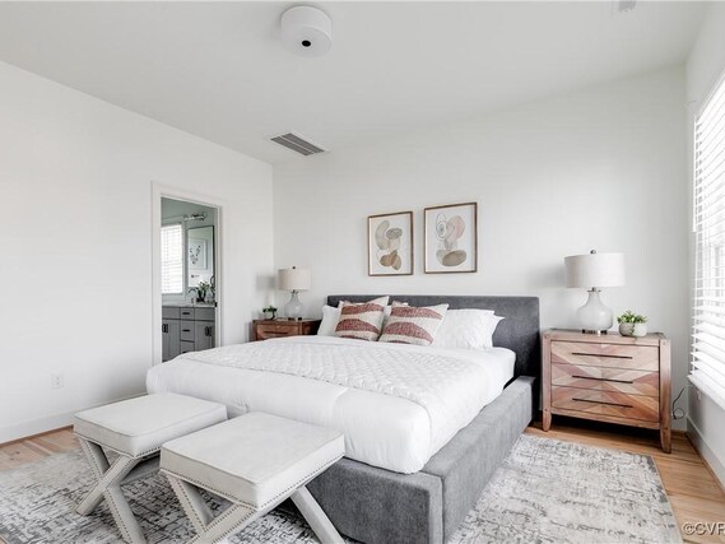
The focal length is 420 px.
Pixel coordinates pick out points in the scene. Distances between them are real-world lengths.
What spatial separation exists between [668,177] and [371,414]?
9.40ft

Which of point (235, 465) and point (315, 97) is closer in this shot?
point (235, 465)

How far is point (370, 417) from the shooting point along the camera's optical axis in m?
1.71

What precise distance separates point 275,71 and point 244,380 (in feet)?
7.15

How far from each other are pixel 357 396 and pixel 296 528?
0.63 m

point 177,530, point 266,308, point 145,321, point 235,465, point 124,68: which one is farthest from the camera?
point 266,308

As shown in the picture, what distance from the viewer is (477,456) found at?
1901mm

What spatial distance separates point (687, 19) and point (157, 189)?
4124mm

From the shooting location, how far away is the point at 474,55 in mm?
2825

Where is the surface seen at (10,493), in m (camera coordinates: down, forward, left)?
(1.15, 2.12, 1.83)

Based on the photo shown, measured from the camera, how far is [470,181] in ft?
12.7

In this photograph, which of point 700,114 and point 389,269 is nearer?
point 700,114

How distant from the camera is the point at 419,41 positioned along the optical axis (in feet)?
8.73

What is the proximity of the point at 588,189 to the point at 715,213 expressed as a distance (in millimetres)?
1077

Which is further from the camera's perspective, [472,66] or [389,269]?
[389,269]

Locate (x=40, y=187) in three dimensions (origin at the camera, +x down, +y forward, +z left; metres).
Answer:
(-0.62, 3.03, 2.39)

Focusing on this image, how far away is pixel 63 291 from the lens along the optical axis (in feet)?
10.3

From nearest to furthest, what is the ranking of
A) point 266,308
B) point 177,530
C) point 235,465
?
point 235,465 → point 177,530 → point 266,308

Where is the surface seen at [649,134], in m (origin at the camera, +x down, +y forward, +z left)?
(-1.02, 3.13, -2.13)

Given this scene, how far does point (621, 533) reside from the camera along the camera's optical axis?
1782 mm

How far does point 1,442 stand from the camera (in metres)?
2.79

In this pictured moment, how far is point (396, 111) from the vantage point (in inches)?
147

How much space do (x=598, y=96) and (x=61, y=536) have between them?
4.33 metres
